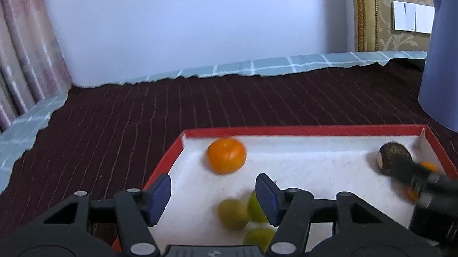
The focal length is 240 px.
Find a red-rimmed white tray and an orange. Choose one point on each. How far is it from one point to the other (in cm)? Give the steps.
Red-rimmed white tray: at (325, 161), depth ~ 24.8 cm
Orange: at (225, 153), depth ~ 25.5 cm
Gap across the image ~ 11.4 cm
Depth gap = 25.5 - 24.8 = 0.7 cm
Straight-line distance = sqrt(gap across the image**2 + depth gap**2) = sqrt(11.4**2 + 0.7**2) = 11.4 cm
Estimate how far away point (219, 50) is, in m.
0.824
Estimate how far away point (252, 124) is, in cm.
34.5
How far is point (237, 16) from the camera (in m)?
0.743
